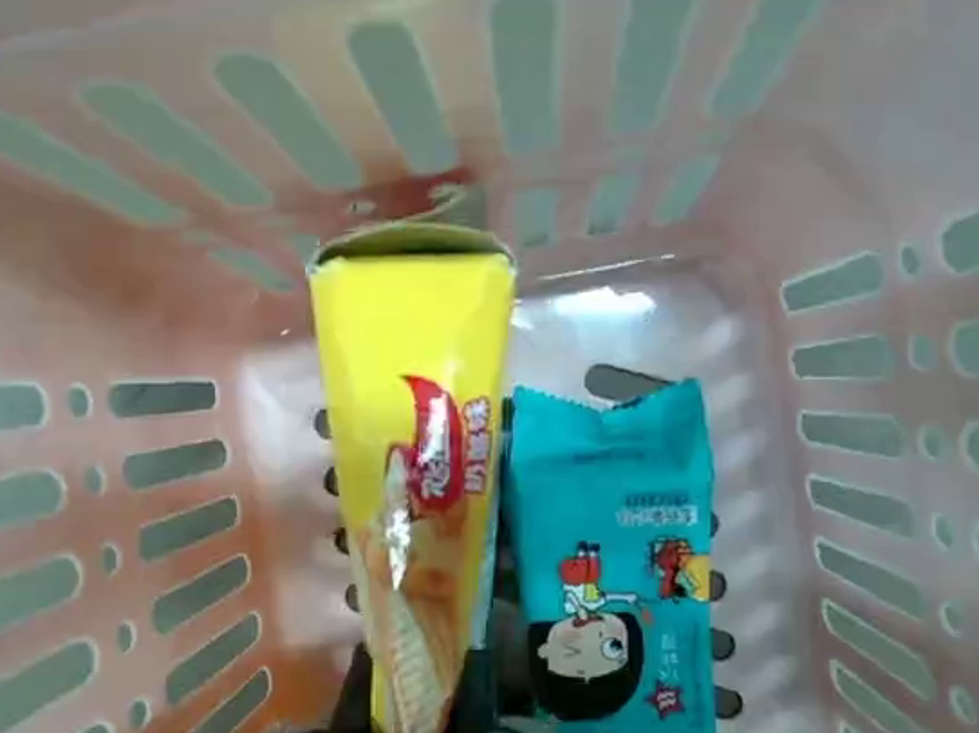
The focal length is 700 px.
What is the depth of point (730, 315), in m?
0.196
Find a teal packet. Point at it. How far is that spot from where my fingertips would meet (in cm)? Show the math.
Where the fingertips would meet: pixel (428, 681), depth ≈ 15.6 cm
Teal packet: pixel (606, 488), depth ≈ 17.6 cm
Forward = object depth - fingertip depth = 17.6 - 15.6 = 2.0 cm
Right of the fingertips ≈ 4.4 cm
Down from the fingertips ≈ -4.2 cm
Distance = √(forward² + right² + down²) = √(2.0² + 4.4² + (-4.2)²) = 6.4 cm
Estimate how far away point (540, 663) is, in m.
0.176
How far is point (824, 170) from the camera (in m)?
0.129
